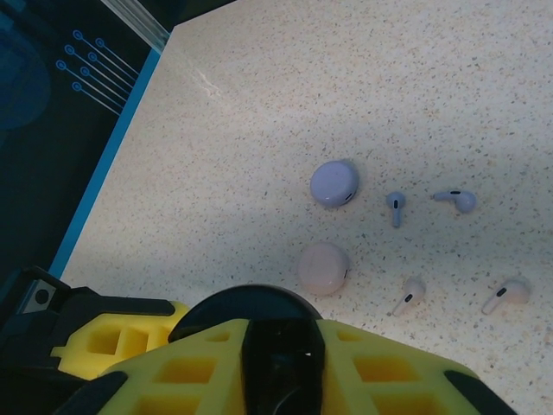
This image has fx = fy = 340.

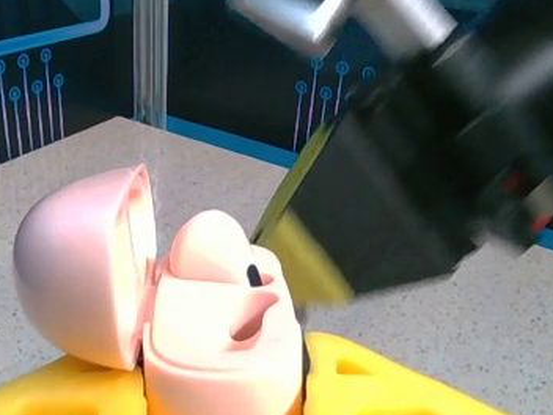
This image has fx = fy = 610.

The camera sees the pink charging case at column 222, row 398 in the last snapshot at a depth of 2.8 inches.
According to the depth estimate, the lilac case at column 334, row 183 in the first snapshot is 13.3 inches from the camera.
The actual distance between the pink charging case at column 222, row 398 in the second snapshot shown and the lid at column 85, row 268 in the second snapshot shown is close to 0.8 inches.
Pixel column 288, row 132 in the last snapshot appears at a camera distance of 34.5 inches.
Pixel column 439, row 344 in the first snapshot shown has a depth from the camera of 10.0 inches.
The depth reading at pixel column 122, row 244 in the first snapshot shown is 20.6 inches.
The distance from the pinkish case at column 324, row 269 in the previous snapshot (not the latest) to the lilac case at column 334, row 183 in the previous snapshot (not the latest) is 3.4 inches.
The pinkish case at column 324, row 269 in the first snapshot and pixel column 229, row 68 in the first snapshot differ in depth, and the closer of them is the pinkish case at column 324, row 269 in the first snapshot.
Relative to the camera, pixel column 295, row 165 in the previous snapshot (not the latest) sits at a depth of 15.7 inches.
